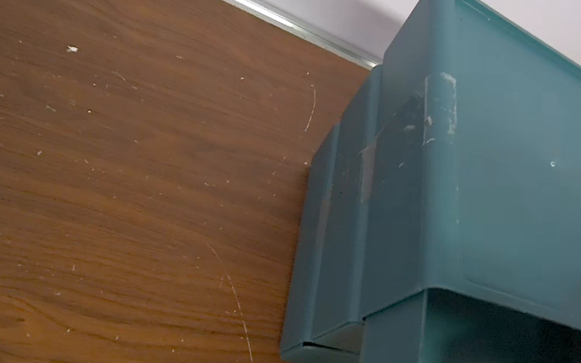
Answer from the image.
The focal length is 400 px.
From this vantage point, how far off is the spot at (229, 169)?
Its depth is about 415 millimeters.
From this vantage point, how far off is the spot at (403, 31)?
Its depth is about 290 millimeters.
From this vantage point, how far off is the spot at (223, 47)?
Its depth is about 481 millimeters.
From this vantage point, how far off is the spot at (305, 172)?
Its depth is about 447 millimeters.
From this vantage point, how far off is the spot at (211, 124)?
Its depth is about 431 millimeters.
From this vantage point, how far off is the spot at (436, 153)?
Its depth is about 201 millimeters.
